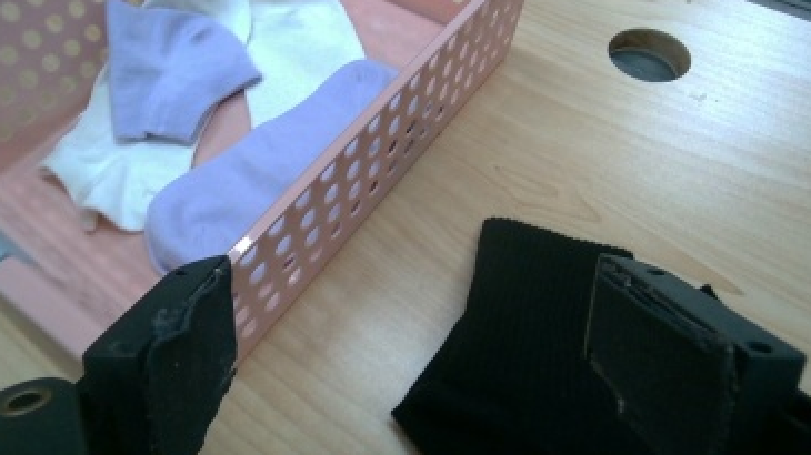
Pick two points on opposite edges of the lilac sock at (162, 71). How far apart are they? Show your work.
Physical size ≈ 8.4 cm
Edges: (109, 68), (257, 78)
Size in pixels = √((257 − 109)² + (78 − 68)²) = 148 px
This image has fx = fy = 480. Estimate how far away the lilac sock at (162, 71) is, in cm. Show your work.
Depth = focal length × physical size ÷ size in pixels = 480 × 8.4 ÷ 148 = 27.2 cm
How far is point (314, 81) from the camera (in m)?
0.303
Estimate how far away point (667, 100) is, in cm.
28.6
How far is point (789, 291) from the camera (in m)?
0.229
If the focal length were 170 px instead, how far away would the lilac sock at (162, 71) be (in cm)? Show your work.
Depth = focal length × physical size ÷ size in pixels = 170 × 8.4 ÷ 148 = 9.6 cm
